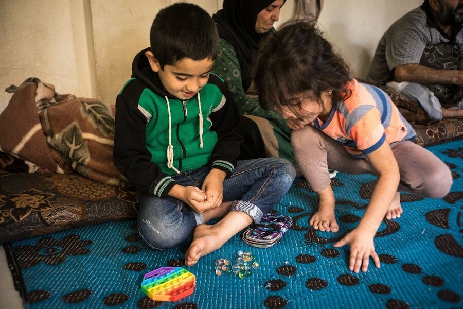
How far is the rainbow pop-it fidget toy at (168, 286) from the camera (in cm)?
95.2
